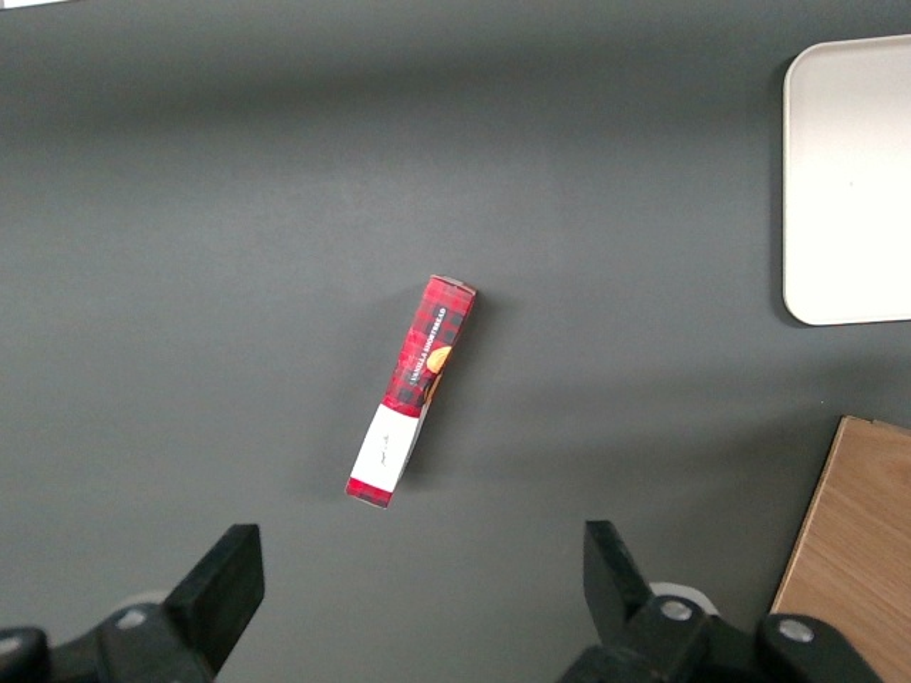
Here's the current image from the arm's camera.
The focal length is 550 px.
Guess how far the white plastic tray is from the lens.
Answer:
514 mm
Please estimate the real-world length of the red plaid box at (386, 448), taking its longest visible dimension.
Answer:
216 mm
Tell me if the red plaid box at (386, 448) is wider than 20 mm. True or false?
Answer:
true
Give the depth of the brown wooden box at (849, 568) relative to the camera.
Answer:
499 mm
